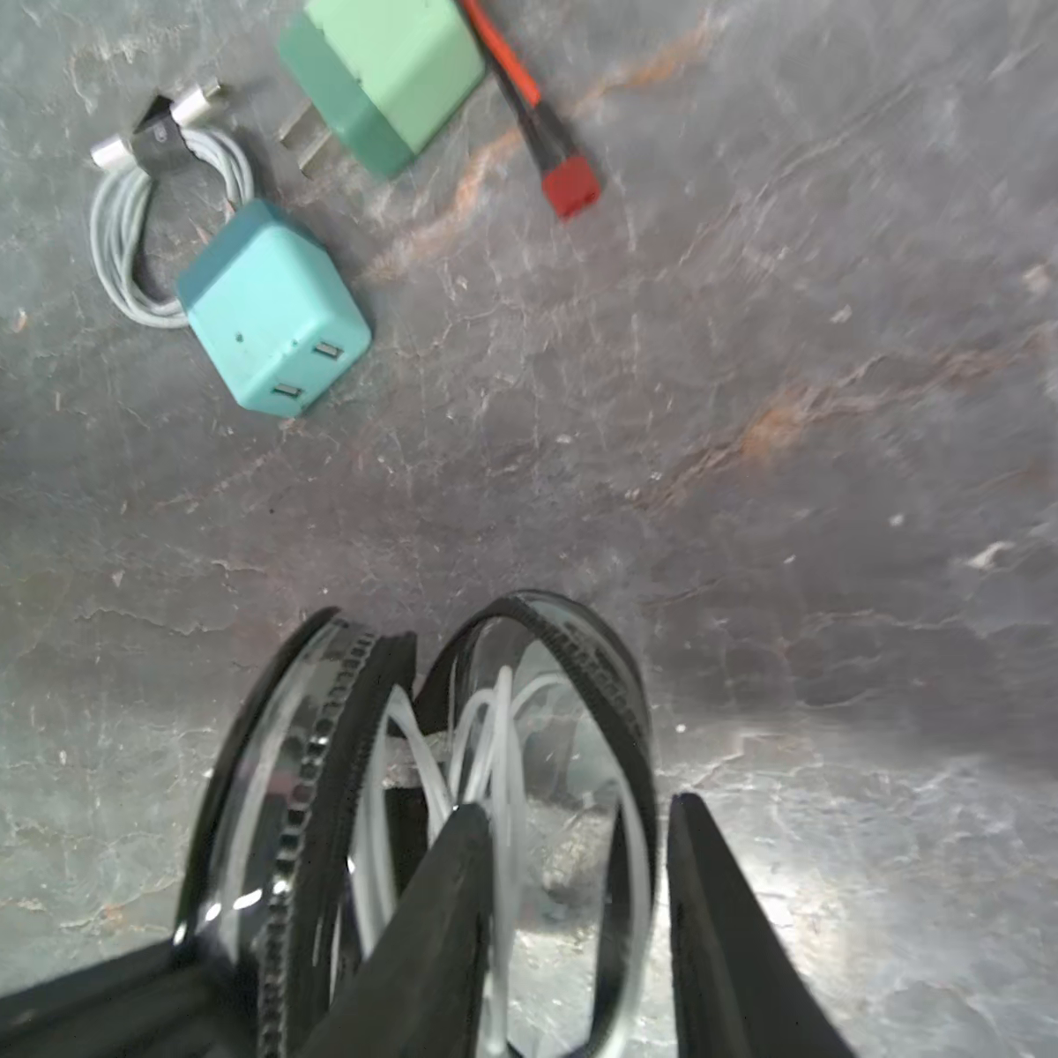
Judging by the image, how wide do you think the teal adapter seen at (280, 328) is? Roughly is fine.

4 centimeters, roughly.

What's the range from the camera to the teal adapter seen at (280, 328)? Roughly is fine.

Roughly 17 centimeters.

